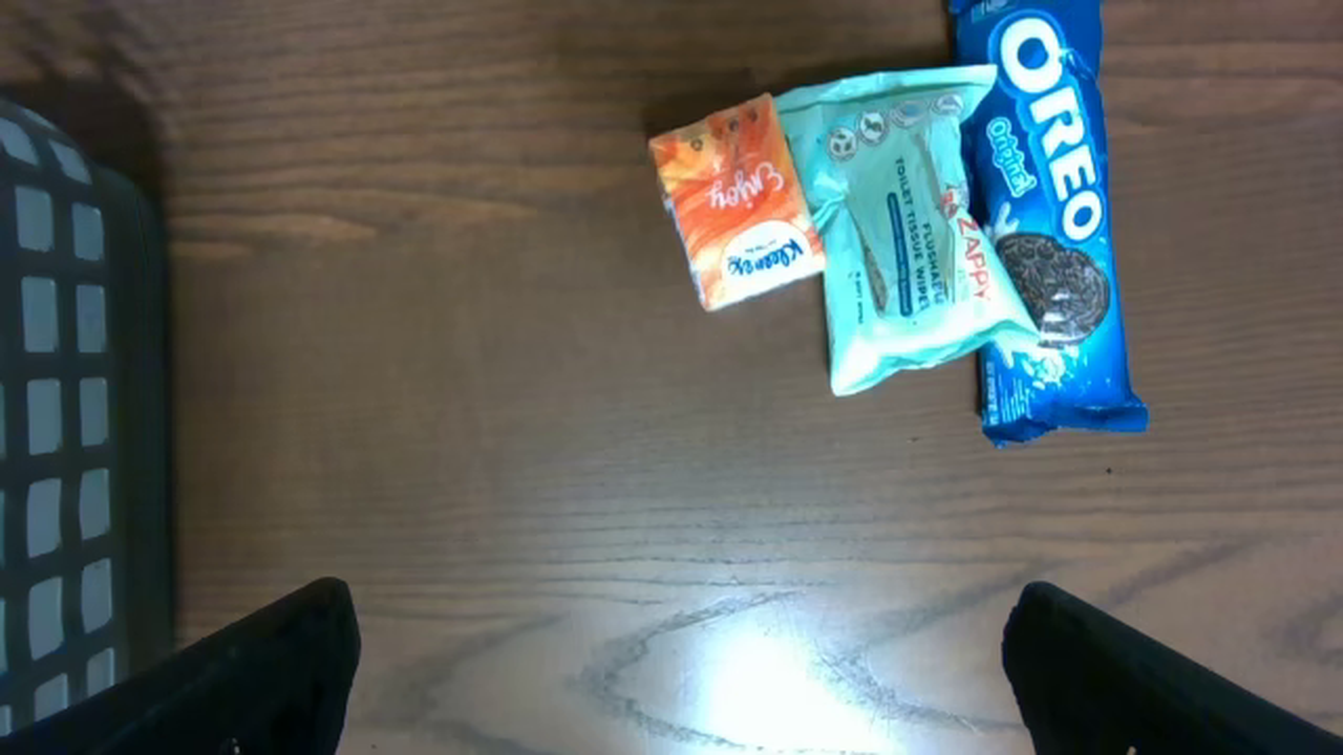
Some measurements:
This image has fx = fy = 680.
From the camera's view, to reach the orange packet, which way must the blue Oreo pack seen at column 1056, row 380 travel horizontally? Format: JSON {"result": "left"}
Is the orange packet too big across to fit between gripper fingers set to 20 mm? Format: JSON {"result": true}
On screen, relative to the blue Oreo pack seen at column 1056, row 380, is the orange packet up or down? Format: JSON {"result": "up"}
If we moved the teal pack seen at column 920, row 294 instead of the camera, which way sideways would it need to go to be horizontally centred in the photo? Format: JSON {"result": "left"}
